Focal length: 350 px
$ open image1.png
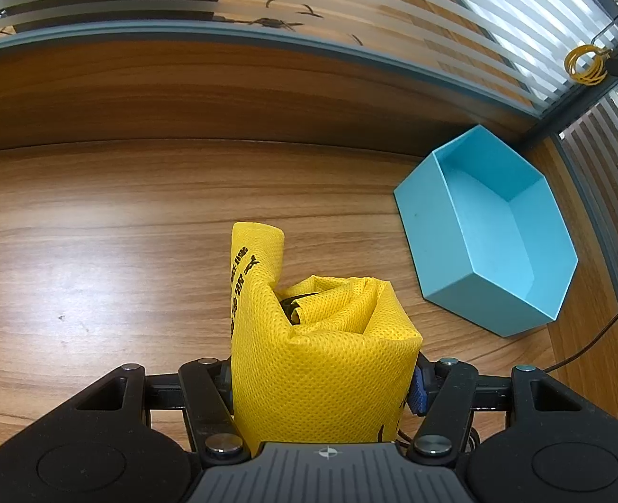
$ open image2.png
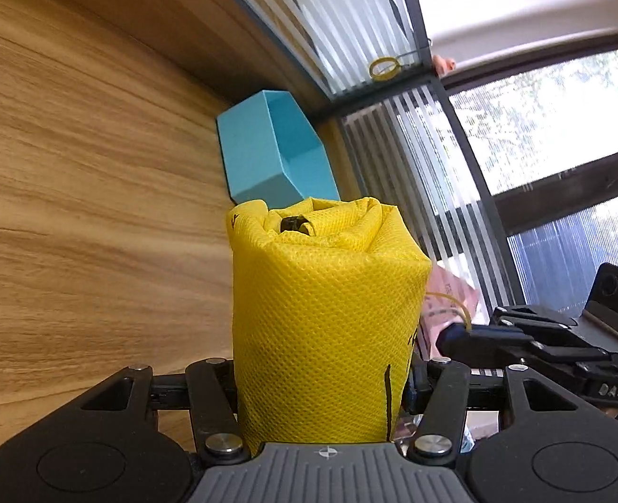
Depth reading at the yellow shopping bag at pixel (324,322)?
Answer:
0.08 m
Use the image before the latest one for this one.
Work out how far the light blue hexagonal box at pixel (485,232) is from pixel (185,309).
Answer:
0.40 m
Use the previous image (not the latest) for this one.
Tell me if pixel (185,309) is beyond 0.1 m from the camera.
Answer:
yes
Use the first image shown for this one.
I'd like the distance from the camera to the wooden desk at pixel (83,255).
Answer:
0.29 m
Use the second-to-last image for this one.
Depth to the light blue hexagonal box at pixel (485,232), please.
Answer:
0.46 m
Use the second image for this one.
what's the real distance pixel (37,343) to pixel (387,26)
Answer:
0.60 m
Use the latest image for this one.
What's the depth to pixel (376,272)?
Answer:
0.08 m
